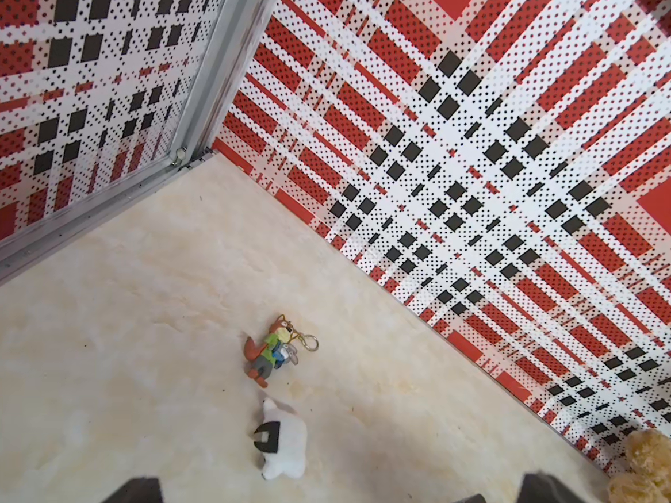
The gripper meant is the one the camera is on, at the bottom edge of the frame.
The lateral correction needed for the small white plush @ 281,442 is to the left.
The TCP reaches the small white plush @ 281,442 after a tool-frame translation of 4.7 cm left, 17.9 cm down and 17.2 cm forward.
